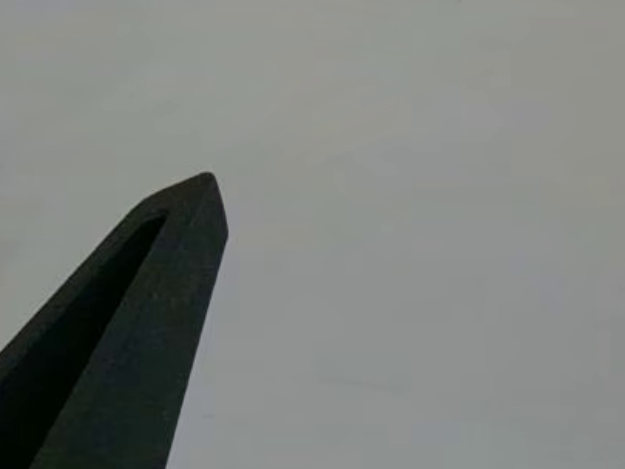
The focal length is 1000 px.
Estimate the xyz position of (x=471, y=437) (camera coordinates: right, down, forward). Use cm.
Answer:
(5.8, 7.3, 35.5)

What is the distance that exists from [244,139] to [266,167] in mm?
30

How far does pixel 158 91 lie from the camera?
582mm

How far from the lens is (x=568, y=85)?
539mm

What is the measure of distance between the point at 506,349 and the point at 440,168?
13.0 cm

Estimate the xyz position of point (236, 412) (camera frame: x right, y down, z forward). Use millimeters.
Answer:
(-26, 66, 381)

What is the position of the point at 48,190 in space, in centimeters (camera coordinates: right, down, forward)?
(-12.3, -2.1, 51.5)

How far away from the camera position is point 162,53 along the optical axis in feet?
2.021

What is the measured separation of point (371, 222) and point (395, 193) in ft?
0.085

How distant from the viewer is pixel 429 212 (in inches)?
18.20

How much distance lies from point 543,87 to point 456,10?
10.9cm

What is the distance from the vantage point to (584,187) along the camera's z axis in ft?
1.518

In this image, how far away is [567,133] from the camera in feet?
1.650

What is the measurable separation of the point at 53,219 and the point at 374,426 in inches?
8.04

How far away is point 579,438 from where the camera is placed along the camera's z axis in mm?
347

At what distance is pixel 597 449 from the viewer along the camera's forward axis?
340mm

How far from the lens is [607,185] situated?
0.463 metres
